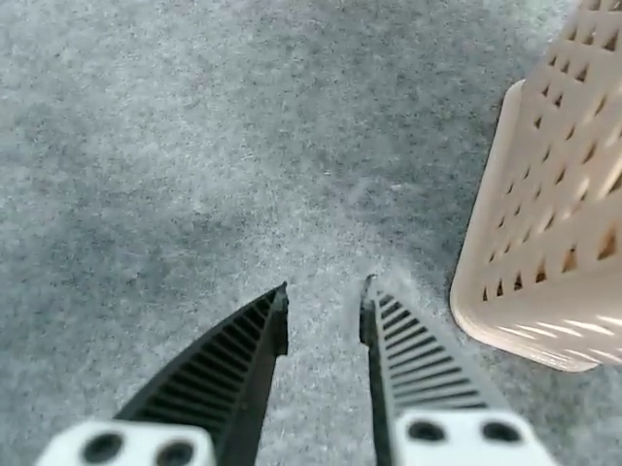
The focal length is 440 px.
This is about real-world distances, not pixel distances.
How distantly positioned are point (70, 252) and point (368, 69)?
0.584 feet

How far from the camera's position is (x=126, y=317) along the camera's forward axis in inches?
7.96

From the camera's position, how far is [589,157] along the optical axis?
0.392ft

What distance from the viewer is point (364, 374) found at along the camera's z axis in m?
0.194

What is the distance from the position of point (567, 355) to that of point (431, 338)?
11.1 centimetres

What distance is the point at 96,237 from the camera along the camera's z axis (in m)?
0.213

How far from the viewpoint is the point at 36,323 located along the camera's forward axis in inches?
7.95

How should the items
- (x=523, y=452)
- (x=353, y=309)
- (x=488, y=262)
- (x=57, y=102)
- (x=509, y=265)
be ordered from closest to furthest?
(x=523, y=452), (x=509, y=265), (x=488, y=262), (x=353, y=309), (x=57, y=102)

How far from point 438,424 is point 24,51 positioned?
280 mm

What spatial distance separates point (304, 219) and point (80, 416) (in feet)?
0.432

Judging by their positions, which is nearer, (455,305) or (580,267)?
(580,267)

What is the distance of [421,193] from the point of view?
217 millimetres

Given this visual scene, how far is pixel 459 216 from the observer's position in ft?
0.700

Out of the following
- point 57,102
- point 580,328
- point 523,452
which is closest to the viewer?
point 523,452

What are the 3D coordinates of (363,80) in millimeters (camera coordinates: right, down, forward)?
(29, -82, 235)

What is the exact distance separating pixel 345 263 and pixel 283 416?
0.240 feet

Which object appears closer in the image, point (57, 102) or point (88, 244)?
point (88, 244)

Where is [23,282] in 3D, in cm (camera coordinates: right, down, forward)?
(-13.5, 2.3, 20.8)

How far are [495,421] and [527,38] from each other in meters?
0.232

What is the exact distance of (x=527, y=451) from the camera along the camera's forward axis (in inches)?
2.76

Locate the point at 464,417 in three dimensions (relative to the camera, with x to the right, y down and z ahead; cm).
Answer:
(2.7, 3.2, 7.7)

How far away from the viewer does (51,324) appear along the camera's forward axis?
0.662 ft

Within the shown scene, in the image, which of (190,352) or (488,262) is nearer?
(190,352)
